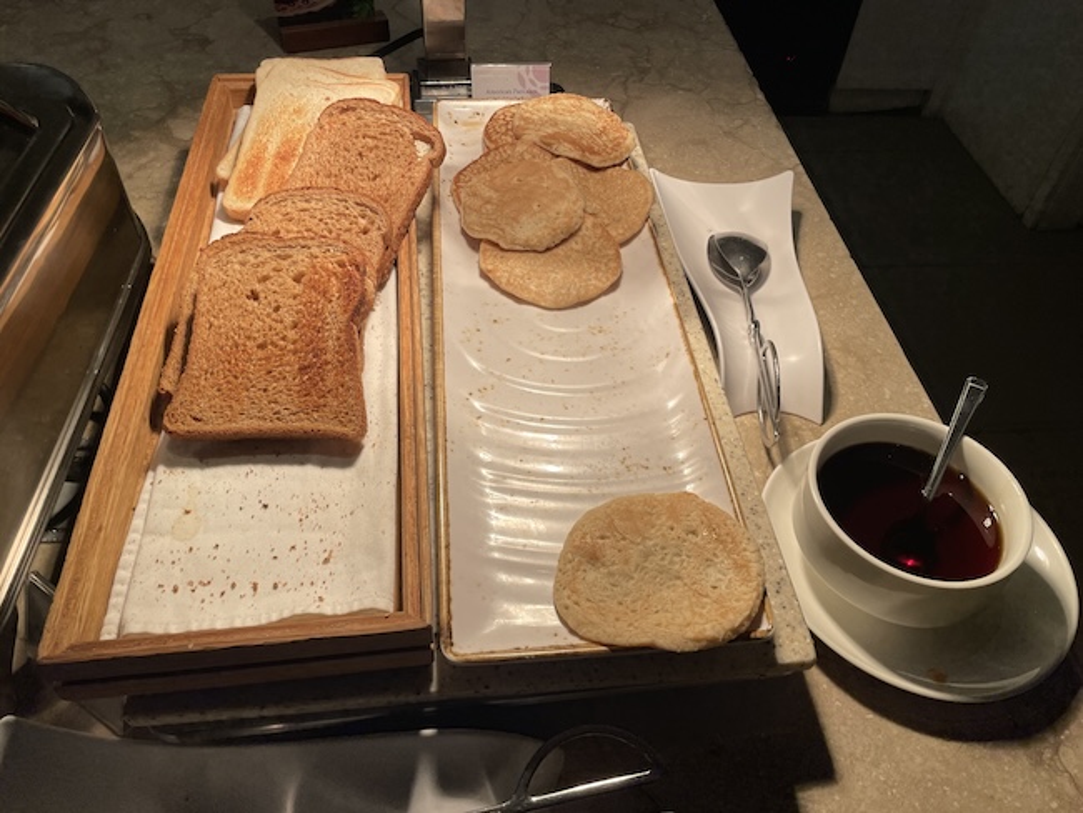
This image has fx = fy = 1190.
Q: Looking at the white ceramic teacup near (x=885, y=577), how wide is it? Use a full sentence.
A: For the white ceramic teacup near (x=885, y=577), the width is 0.114 m.
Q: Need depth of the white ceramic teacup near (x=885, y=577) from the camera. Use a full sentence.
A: From where the picture was taken, the white ceramic teacup near (x=885, y=577) is about 0.641 m away.
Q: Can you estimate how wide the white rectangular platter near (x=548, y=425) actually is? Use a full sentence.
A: In reality, the white rectangular platter near (x=548, y=425) is 0.178 m wide.
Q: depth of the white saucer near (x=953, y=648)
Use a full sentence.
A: The z-distance from the camera to the white saucer near (x=953, y=648) is 0.690 m.
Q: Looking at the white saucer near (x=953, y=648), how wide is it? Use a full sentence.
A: The physical width of the white saucer near (x=953, y=648) comes out to 0.167 m.
